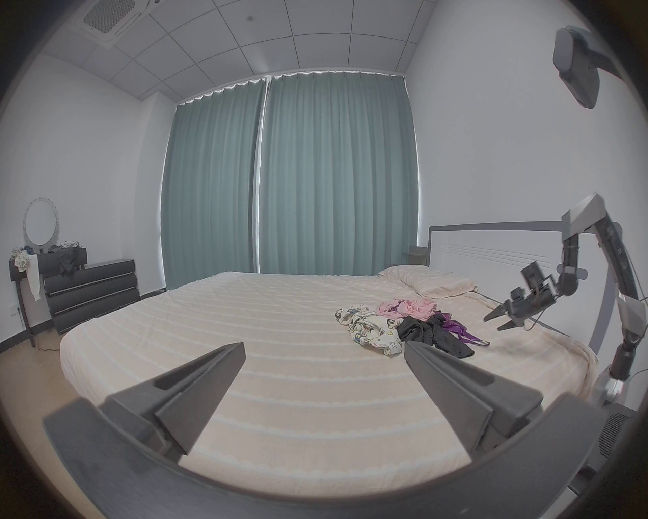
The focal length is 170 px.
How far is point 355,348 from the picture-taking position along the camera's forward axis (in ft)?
1.700

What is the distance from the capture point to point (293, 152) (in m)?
1.743

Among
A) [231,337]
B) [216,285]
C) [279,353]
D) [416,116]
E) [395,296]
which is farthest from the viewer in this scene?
[416,116]

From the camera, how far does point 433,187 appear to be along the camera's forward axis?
142.3 centimetres

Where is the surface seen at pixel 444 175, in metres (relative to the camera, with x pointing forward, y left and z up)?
(1.219, -1.037, 0.716)

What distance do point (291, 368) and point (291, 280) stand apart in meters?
0.954

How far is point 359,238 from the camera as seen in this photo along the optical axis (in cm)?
184.4

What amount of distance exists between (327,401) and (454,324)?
1.848 feet

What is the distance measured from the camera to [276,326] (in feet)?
2.143

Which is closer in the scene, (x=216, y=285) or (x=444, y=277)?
(x=444, y=277)

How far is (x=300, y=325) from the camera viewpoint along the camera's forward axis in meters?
0.665

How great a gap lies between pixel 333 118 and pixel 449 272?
196.6 cm

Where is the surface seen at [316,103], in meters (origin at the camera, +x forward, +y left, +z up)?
(1.647, 0.078, 1.840)

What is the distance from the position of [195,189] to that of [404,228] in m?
2.596

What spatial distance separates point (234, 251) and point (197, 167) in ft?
4.087

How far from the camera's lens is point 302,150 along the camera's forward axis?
1.736m

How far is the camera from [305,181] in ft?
5.842

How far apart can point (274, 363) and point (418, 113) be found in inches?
97.32

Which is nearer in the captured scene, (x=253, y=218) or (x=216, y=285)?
(x=216, y=285)

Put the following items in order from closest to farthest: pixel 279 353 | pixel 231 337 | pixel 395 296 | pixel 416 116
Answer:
pixel 279 353 < pixel 231 337 < pixel 395 296 < pixel 416 116

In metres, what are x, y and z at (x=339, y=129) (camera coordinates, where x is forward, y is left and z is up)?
(1.685, -0.183, 1.447)

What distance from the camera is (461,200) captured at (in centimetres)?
104.5

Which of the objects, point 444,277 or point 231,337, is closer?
point 231,337
